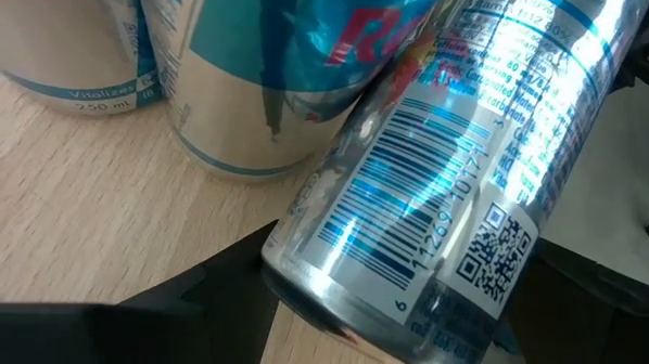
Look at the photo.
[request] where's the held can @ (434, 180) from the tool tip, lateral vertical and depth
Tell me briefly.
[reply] Shift 6 millimeters right, 30 millimeters up and 33 millimeters back.
